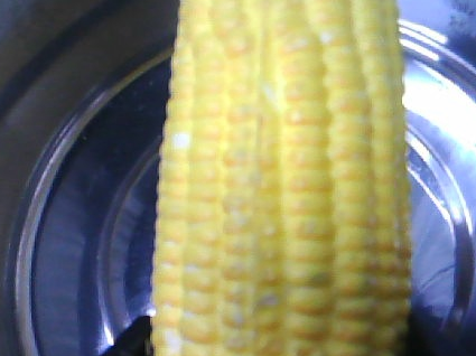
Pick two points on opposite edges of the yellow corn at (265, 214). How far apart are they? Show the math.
Real size ≈ 4.2 cm
Opposite edges: (159, 214), (408, 214)
Apparent size = 408 − 159 = 249 px
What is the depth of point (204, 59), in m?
0.093
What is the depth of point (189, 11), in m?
0.098
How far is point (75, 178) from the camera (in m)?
0.201
